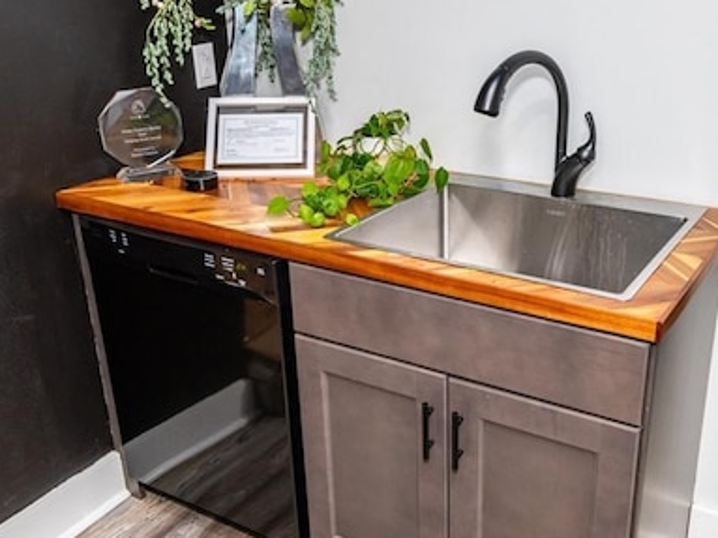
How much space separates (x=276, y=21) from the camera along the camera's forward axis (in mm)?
2082

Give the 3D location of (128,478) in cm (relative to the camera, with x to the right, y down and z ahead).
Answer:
(-63, 58, 226)

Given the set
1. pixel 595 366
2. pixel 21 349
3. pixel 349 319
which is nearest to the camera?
pixel 595 366

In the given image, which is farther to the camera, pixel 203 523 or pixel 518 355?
pixel 203 523

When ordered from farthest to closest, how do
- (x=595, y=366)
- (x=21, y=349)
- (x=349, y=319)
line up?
1. (x=21, y=349)
2. (x=349, y=319)
3. (x=595, y=366)

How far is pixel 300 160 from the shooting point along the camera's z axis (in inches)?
82.4

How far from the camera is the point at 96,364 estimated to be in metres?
2.14

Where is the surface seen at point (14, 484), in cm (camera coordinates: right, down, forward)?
(-82, 52, 200)

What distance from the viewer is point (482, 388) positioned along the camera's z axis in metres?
1.47

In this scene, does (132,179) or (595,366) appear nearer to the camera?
(595,366)

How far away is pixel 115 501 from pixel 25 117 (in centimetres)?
104

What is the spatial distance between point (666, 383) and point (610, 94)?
2.25 ft

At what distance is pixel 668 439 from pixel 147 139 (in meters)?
1.42

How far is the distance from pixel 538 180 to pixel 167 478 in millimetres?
1224

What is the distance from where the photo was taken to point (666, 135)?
170cm

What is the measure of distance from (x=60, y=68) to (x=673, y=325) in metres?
1.43

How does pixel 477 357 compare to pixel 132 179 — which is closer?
pixel 477 357

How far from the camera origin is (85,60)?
1.95 m

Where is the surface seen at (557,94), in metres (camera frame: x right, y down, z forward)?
(0.44, -0.38, 1.76)

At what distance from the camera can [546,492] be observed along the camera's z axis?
4.83 ft

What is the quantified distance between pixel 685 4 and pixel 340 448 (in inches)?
45.9

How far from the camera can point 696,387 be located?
5.55 feet

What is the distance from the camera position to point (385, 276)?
151cm
